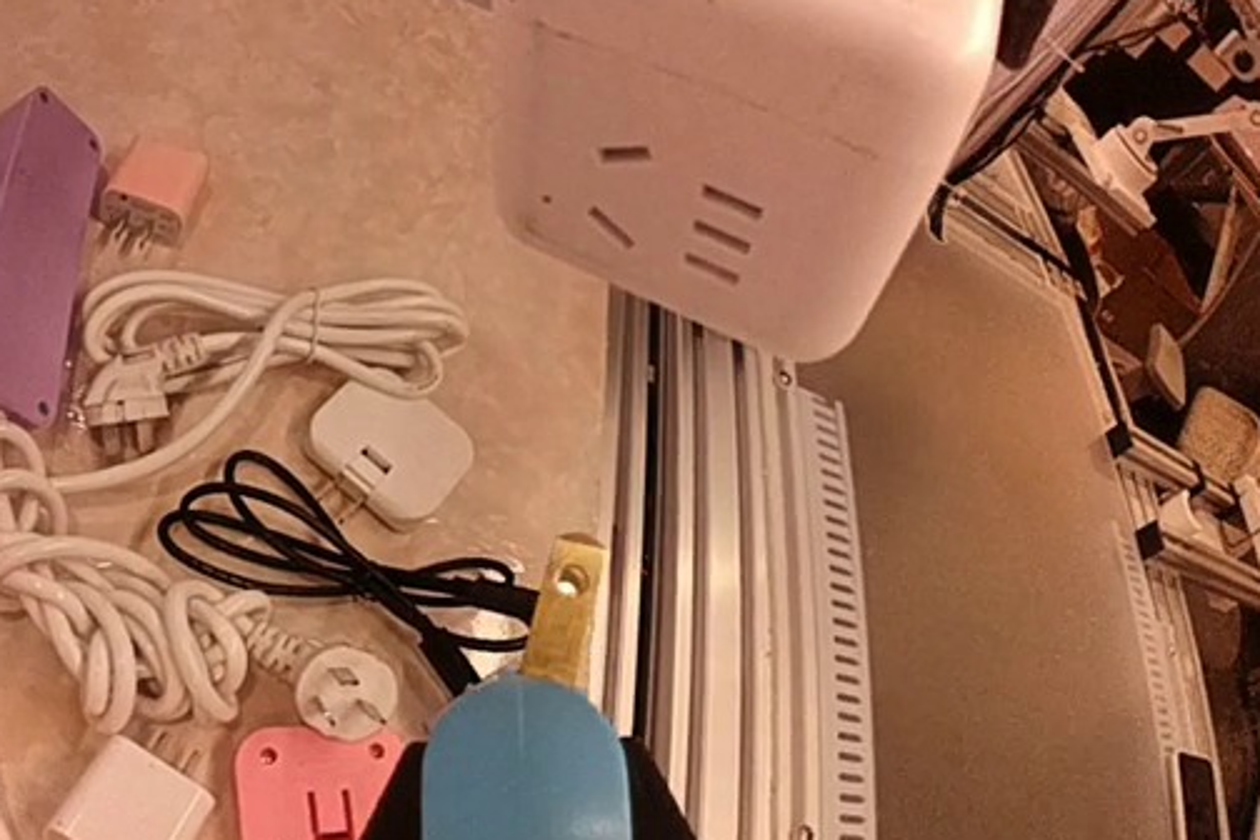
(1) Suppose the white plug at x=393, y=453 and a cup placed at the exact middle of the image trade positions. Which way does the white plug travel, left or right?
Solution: Right.
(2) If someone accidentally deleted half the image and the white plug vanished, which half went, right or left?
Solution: Left.
